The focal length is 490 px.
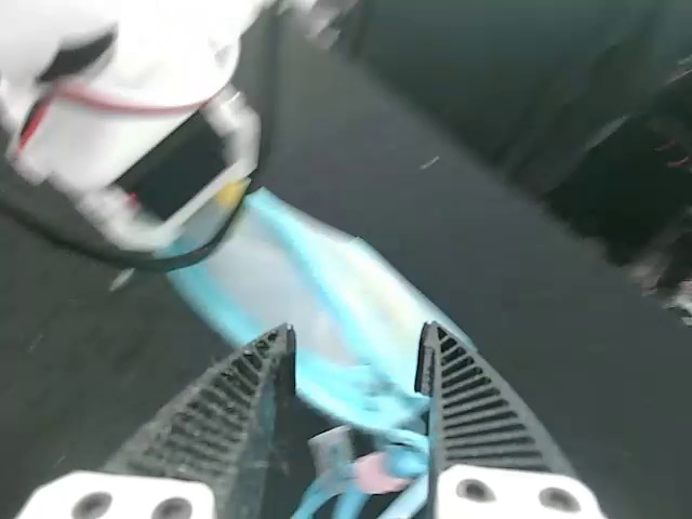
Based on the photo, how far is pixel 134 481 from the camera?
0.244ft

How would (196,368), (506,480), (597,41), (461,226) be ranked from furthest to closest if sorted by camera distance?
(597,41), (461,226), (196,368), (506,480)

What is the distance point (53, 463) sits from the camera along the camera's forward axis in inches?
9.82

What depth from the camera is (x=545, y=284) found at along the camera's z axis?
1.327 feet

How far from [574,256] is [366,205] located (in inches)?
7.53

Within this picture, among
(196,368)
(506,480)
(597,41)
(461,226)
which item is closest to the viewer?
(506,480)

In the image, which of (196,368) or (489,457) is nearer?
(489,457)

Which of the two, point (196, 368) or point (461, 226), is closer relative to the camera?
point (196, 368)

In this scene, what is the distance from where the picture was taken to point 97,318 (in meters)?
0.301

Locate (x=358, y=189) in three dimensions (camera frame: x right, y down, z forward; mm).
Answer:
(17, -57, 423)

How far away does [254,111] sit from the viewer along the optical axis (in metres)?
0.456

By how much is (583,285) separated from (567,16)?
1.207 feet

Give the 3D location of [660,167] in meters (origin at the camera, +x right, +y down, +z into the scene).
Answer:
(0.768, -0.212, 1.173)

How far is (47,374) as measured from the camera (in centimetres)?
27.5

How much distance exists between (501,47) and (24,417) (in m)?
0.654

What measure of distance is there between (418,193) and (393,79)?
37.8 cm

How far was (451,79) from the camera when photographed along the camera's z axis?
70.7cm

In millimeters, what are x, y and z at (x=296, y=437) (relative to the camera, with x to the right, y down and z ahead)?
(-24, 105, 285)

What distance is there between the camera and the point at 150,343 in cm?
30.0

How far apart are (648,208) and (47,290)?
4.451ft

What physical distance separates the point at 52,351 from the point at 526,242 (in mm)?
367

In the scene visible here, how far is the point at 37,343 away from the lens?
11.18 inches

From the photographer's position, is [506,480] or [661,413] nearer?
[506,480]
